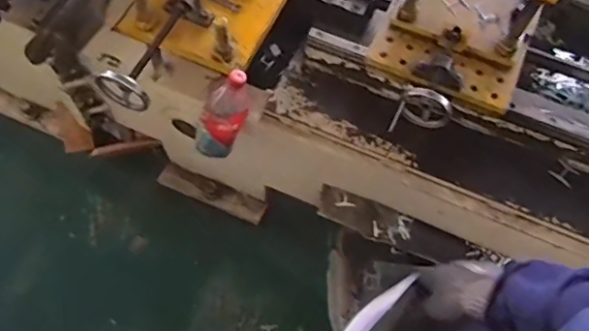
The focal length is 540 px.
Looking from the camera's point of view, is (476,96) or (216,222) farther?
(216,222)

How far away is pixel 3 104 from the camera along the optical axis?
66.73 inches

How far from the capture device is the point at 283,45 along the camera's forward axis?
1841 mm

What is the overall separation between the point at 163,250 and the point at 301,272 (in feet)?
1.31

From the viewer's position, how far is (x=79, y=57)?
46.94 inches

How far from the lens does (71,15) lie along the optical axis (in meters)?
1.19

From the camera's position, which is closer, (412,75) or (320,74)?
(412,75)

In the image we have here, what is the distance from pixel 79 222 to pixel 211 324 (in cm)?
48.5

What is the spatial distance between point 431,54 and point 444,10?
119 mm

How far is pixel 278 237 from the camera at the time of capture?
152.7cm

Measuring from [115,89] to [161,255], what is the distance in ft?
2.30

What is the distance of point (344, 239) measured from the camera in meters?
1.41

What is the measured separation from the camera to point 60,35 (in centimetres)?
118.2

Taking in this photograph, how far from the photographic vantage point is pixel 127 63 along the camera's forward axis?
1.20m

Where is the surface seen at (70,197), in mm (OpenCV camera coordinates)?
(-655, 95, 1573)

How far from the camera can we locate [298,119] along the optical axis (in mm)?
1111

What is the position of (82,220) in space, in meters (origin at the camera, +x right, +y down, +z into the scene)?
(-0.611, 0.158, 1.556)

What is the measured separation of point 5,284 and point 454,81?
1291 millimetres

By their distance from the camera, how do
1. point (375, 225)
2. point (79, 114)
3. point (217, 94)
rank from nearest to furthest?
point (217, 94) → point (375, 225) → point (79, 114)

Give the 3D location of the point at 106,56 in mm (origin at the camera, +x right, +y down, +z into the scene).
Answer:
(-417, -241, 1191)

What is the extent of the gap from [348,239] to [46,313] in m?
0.82

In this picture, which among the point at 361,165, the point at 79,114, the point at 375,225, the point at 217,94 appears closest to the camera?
the point at 217,94

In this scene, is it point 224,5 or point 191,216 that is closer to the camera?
point 224,5
